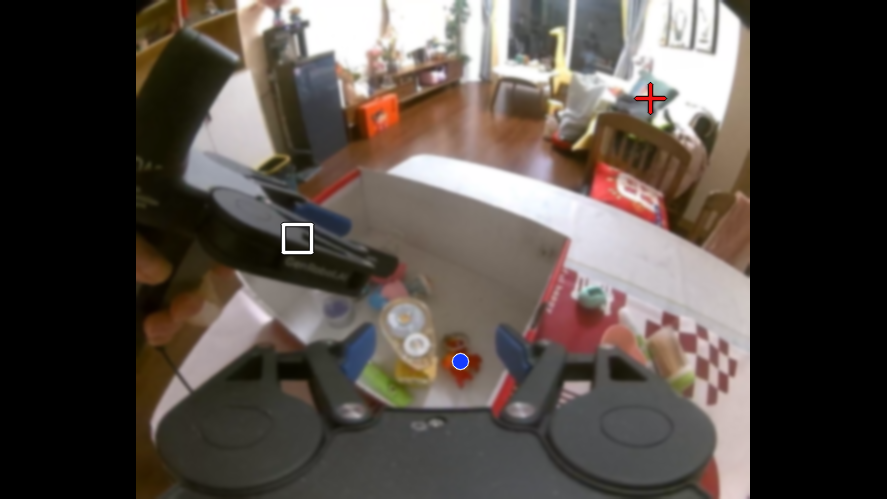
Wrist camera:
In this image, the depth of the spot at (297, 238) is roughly 4.5 inches.
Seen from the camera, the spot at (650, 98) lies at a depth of 72.1 inches.
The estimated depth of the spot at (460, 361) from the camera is 10.9 inches.
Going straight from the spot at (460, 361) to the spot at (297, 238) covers 8.4 inches.
